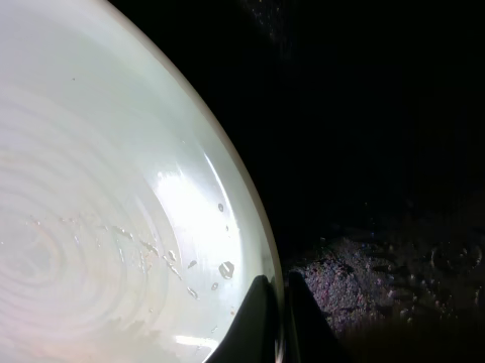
The gripper's remaining advance to be level with the plate at <70, 201> is 0.9 inches.
The horizontal and vertical correction to target the plate at <70, 201> is 2.6 inches left and 0.8 inches up.
